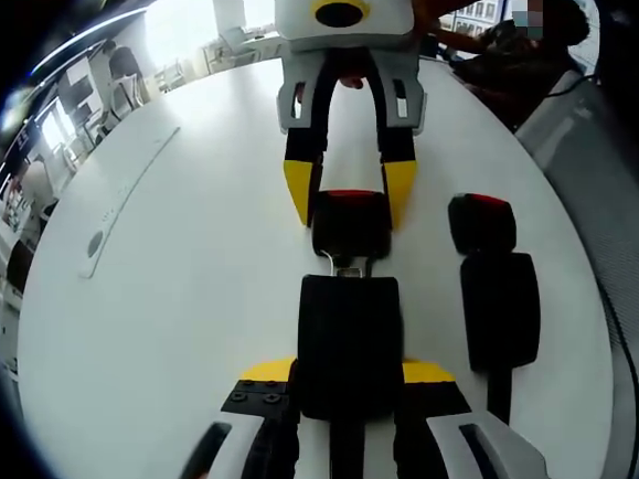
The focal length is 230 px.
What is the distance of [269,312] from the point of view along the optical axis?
14.4 centimetres

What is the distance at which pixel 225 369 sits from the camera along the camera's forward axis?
0.125 m

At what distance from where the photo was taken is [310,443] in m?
0.096

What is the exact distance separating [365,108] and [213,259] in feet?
0.885

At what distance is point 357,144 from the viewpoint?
23.3cm

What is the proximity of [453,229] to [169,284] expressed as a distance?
0.228 meters

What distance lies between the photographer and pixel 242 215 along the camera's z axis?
19.2cm

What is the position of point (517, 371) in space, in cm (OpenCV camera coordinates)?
(13.2, 9.0, 9.6)

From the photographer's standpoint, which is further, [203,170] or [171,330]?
[203,170]

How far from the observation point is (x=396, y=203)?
14.6cm

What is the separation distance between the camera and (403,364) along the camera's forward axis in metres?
0.092

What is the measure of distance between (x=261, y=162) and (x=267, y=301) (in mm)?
149

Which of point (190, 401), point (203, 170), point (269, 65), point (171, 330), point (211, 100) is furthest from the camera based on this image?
point (269, 65)

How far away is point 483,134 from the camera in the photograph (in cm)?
24.6

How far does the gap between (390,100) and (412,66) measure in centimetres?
3.1

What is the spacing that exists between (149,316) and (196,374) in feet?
0.226

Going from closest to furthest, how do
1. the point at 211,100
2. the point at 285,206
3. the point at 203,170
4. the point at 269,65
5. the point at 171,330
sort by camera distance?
the point at 171,330
the point at 285,206
the point at 203,170
the point at 211,100
the point at 269,65

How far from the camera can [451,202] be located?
0.158 meters

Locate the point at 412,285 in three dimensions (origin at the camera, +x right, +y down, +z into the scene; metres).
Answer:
(0.061, 0.030, 0.144)

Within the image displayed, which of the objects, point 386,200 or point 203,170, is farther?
point 203,170

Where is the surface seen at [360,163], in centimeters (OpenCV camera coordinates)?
(3.8, -7.3, 21.4)

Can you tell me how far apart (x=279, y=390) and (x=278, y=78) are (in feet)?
1.721

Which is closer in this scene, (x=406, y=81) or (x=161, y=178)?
(x=406, y=81)
